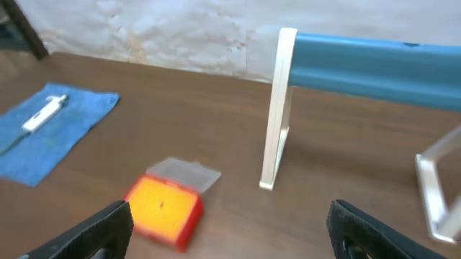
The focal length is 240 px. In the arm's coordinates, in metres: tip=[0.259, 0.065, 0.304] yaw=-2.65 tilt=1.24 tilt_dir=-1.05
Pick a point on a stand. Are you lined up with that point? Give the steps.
Stand: pixel (278, 108)
Going straight down, the gripper lands: below the picture
Offset right in the picture ≈ 0.056 m
Offset up in the picture ≈ 0.221 m
Picture right, in the arm's axes = (cos(yaw), sin(yaw)) = (cos(-2.65), sin(-2.65)) = (-0.882, -0.472)
Picture up, in the arm's axes = (-sin(yaw), cos(yaw)) = (0.472, -0.882)
Move = offset right × picture right + offset up × picture up = 0.056 × (-0.882, -0.472) + 0.221 × (0.472, -0.882) = (0.055, -0.221) m
Goal = tip + move = (0.259, 0.065) + (0.055, -0.221) = (0.314, -0.156) m
Length of the move = √(0.055² + (-0.221)²) = 0.228 m
Lined up (within 0.02 m)? 0.228 ≥ 0.02, so no
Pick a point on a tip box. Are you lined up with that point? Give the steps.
Tip box: pixel (165, 208)
Going straight down, the gripper lands: below the picture
Offset right in the picture ≈ -0.129 m
Offset up in the picture ≈ 0.119 m
Picture right, in the arm's axes = (cos(yaw), sin(yaw)) = (cos(-2.65), sin(-2.65)) = (-0.882, -0.472)
Picture up, in the arm's axes = (-sin(yaw), cos(yaw)) = (0.472, -0.882)
Move = offset right × picture right + offset up × picture up = -0.129 × (-0.882, -0.472) + 0.119 × (0.472, -0.882) = (0.170, -0.044) m
Goal = tip + move = (0.259, 0.065) + (0.170, -0.044) = (0.429, 0.021) m
Length of the move = √(0.170² + (-0.044)²) = 0.176 m
Lined up (within 0.02 m)? 0.176 ≥ 0.02, so no
